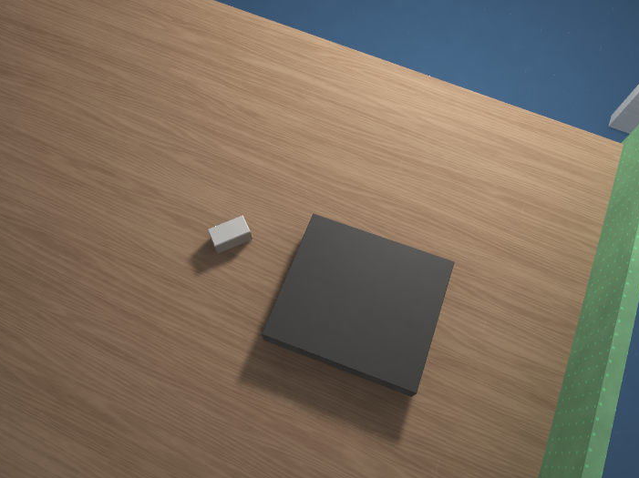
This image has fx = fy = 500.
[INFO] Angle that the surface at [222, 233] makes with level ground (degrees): 0°
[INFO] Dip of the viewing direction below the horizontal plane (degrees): 66°
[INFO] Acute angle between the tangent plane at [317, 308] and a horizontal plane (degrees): 0°
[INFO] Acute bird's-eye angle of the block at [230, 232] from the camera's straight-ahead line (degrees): 63°
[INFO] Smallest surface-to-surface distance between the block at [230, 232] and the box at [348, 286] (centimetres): 7.7 cm
